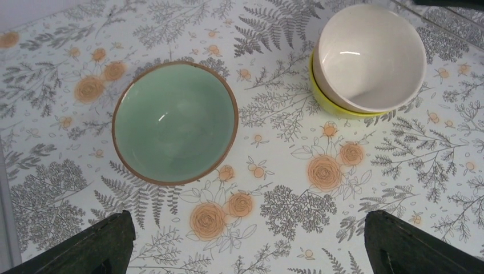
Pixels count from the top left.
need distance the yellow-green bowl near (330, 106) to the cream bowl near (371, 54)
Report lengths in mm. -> 90
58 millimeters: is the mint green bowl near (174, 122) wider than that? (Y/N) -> Y
